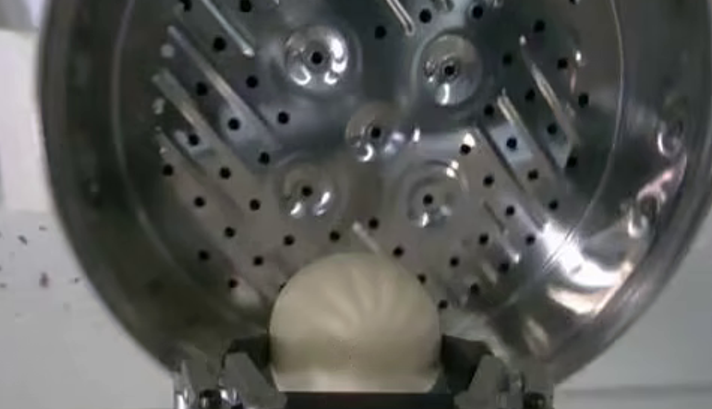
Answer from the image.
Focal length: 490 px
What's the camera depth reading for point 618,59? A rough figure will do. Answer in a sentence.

In camera coordinates, point 618,59 has a depth of 26 cm.

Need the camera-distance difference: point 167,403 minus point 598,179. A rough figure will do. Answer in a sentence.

Point 167,403 sits deeper in the scene than point 598,179, by 19 cm.

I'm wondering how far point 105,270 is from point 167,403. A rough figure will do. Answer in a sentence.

The distance separating point 167,403 and point 105,270 is roughly 32 cm.

